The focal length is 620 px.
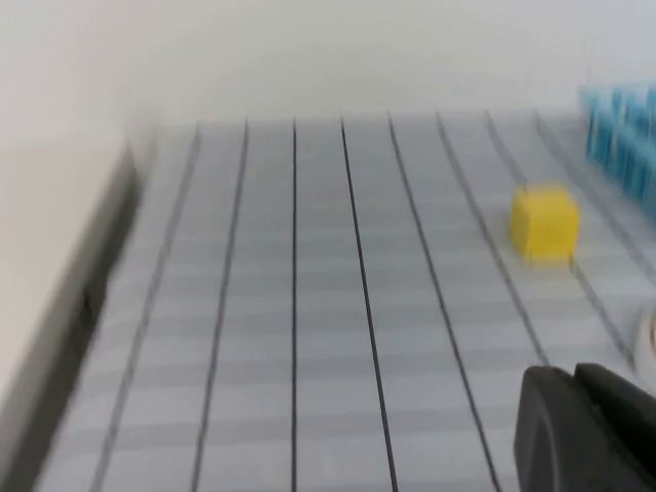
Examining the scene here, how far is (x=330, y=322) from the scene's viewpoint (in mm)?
428

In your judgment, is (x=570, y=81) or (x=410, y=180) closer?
(x=410, y=180)

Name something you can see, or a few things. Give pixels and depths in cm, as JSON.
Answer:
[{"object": "yellow block", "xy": [543, 217], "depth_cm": 46.0}]

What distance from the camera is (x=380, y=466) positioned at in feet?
1.087

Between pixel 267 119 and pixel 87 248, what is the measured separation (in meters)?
0.257

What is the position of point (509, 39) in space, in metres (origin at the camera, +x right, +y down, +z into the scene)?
(0.191, -0.227, 0.667)

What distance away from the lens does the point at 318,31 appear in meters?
0.659

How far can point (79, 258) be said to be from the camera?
1.776 feet

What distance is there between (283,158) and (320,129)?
0.081 metres

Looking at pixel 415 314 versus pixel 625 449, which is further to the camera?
pixel 415 314

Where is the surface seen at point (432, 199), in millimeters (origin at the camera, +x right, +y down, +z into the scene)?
(93, -49, 564)

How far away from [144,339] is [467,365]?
0.213 m

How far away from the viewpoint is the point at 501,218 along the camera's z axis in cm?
53.3

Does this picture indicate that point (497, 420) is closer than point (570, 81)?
Yes

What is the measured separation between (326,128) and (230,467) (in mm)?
450

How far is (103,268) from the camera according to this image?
60.1 centimetres

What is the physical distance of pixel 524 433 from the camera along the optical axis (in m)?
0.112

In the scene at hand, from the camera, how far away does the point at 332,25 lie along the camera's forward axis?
0.656 m
